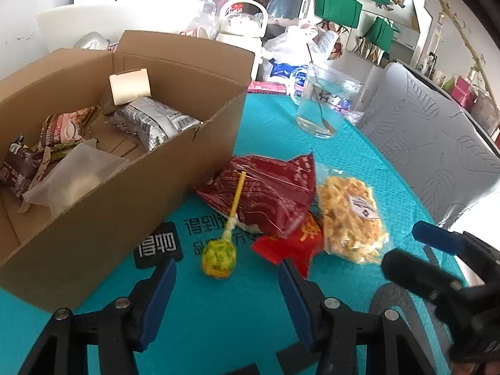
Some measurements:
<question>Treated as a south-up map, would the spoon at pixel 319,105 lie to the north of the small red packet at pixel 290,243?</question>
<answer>no</answer>
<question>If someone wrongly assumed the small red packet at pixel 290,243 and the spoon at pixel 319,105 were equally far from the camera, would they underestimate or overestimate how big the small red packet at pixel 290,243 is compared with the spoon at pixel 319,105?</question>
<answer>overestimate</answer>
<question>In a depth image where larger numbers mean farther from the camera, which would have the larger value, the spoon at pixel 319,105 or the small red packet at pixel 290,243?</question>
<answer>the spoon</answer>
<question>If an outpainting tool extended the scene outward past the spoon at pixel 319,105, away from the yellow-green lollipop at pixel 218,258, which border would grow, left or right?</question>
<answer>right</answer>
